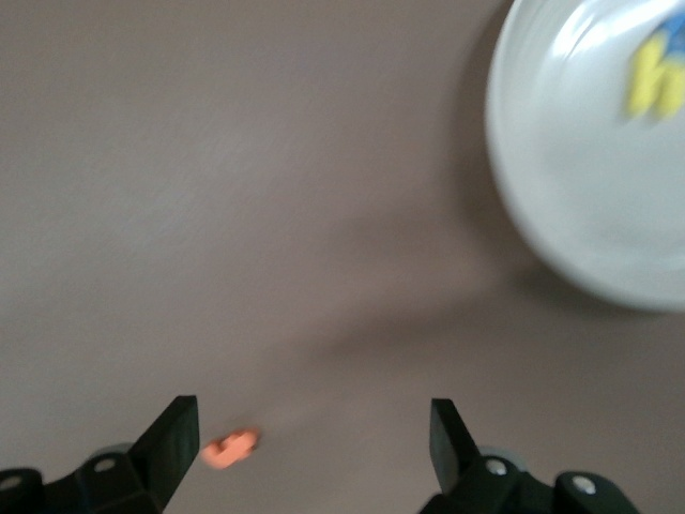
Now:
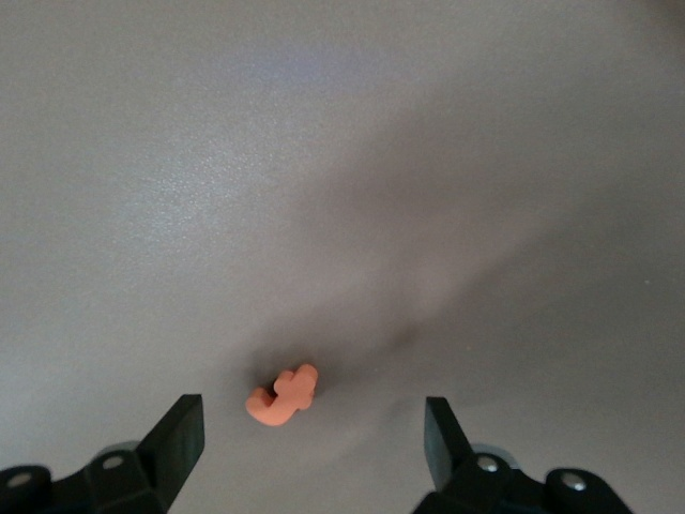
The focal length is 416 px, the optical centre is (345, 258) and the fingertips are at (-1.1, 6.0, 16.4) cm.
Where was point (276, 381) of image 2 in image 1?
[225, 440]
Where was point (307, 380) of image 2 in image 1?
[247, 441]
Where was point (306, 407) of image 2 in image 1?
[245, 457]
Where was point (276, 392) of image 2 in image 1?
[224, 446]
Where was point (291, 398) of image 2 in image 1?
[235, 451]
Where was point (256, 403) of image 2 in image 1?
[209, 452]
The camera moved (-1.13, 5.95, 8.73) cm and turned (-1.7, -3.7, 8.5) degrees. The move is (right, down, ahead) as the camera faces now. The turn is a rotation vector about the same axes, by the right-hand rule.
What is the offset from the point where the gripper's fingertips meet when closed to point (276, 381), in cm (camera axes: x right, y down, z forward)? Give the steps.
Match in image 1: (225, 440)
Lens distortion: small
With the camera's turn undone = (225, 440) rotated by (1.7, 3.7, -8.5) degrees = (281, 436)
Shift in y = 436 - 381 = 55 px
Pixels from centre = 436 - 258 = 178 px
Depth = (focal length * move down - pixels from centre * move ahead) / shift = (416 * 5.95 - 178 * 8.73) / 55 = (2475.2 - 1553.94) / 55 = 921.26 / 55 = 16.8 cm
Right of the camera = (x - centre x) * depth / focal length = (276 - 345) * 16.8 / 416 = -2.8 cm
Down from the camera = (y - centre y) * depth / focal length = (381 - 258) * 16.8 / 416 = 5.0 cm
Offset = (right, down, depth) - fingertips = (-2.8, 5.0, 16.8) - (-1.1, 6.0, 16.4) = (-1.7, -1.0, 0.4) cm
Would the fingertips close on that exact spot? maybe
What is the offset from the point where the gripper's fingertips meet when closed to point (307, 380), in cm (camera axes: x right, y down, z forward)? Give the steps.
Match in image 1: (247, 441)
Lens distortion: small
With the camera's turn undone = (247, 441) rotated by (1.7, 3.7, -8.5) degrees = (302, 435)
Shift in y = 435 - 380 = 55 px
Pixels from centre = 435 - 258 = 177 px
Depth = (focal length * move down - pixels from centre * move ahead) / shift = (416 * 5.95 - 177 * 8.73) / 55 = (2475.2 - 1545.21) / 55 = 929.99 / 55 = 16.9 cm
Right of the camera = (x - centre x) * depth / focal length = (307 - 345) * 16.9 / 416 = -1.5 cm
Down from the camera = (y - centre y) * depth / focal length = (380 - 258) * 16.9 / 416 = 5.0 cm
Offset = (right, down, depth) - fingertips = (-1.5, 5.0, 16.9) - (-1.1, 6.0, 16.4) = (-0.4, -1.0, 0.5) cm
Would the fingertips close on that exact spot? maybe
